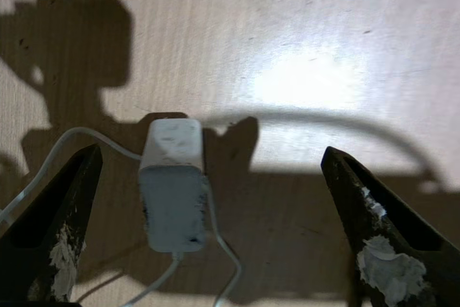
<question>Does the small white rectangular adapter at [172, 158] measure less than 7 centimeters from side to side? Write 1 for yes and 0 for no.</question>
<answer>1</answer>
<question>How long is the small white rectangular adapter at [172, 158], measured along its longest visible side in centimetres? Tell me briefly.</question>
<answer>The maximum extent of the small white rectangular adapter at [172, 158] is roughly 6.8 centimeters.</answer>
